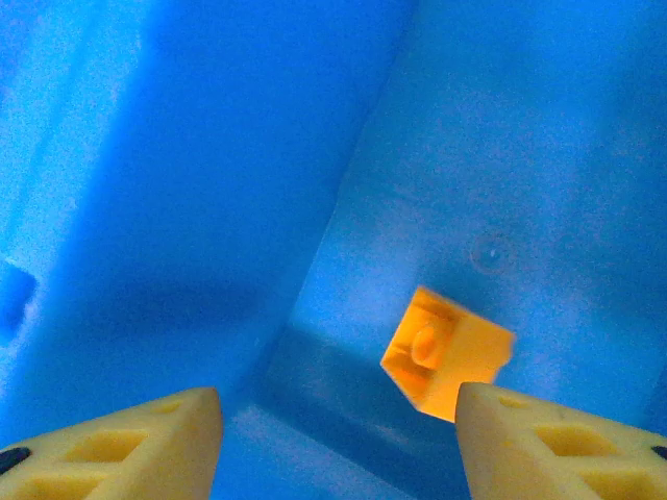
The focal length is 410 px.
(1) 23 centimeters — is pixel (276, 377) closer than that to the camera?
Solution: Yes
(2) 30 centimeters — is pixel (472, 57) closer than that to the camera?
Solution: Yes
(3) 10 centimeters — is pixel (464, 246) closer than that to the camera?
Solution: No
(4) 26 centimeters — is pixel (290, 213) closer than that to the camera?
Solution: Yes
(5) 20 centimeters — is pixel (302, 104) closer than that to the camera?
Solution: Yes
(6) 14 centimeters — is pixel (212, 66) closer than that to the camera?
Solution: Yes
